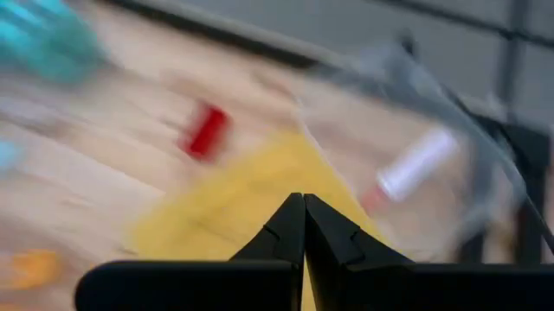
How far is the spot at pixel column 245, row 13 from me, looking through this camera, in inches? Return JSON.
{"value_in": 17.6}

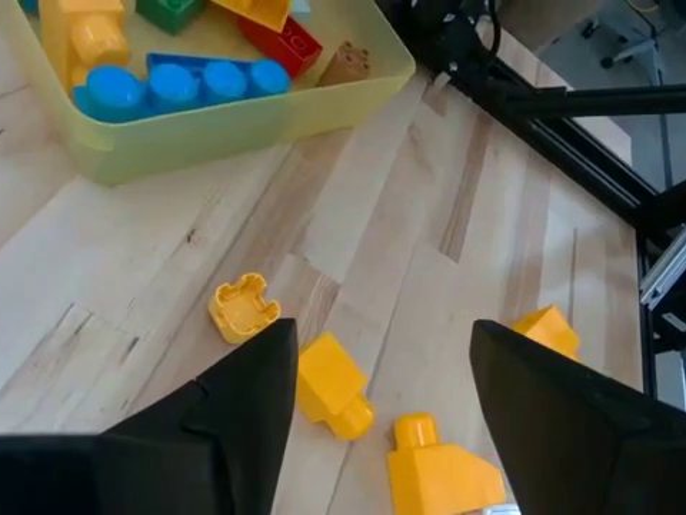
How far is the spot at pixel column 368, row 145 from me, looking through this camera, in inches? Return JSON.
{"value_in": 15.8}

